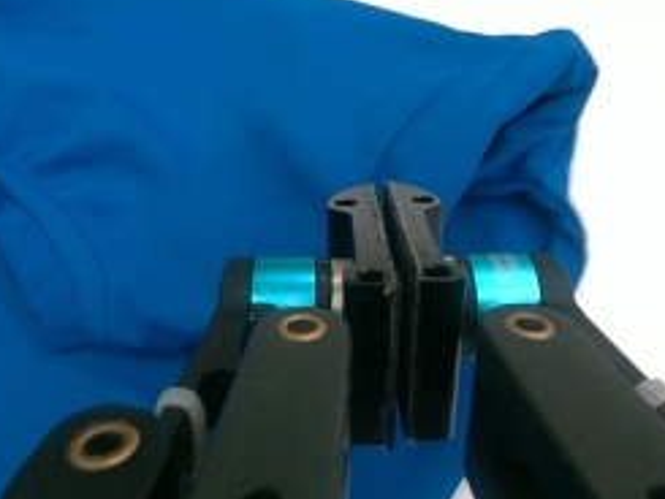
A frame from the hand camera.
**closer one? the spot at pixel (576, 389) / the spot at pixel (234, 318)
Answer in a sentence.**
Between the spot at pixel (576, 389) and the spot at pixel (234, 318), the lens is nearest to the spot at pixel (576, 389).

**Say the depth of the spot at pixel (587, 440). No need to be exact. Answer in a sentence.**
Looking through the camera, the spot at pixel (587, 440) is about 6 centimeters away.

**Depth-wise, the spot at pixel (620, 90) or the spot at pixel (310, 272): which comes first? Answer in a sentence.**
When the spot at pixel (620, 90) and the spot at pixel (310, 272) are compared by distance to the camera, the closer is the spot at pixel (310, 272).

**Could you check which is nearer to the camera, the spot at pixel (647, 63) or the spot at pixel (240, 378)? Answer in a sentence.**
When the spot at pixel (647, 63) and the spot at pixel (240, 378) are compared by distance to the camera, the closer is the spot at pixel (240, 378).

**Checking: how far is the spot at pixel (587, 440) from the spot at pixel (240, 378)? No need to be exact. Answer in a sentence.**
The spot at pixel (587, 440) and the spot at pixel (240, 378) are 3 centimeters apart.

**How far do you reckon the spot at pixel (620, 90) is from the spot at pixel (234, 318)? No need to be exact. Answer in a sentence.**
The distance of the spot at pixel (620, 90) from the spot at pixel (234, 318) is about 16 centimeters.

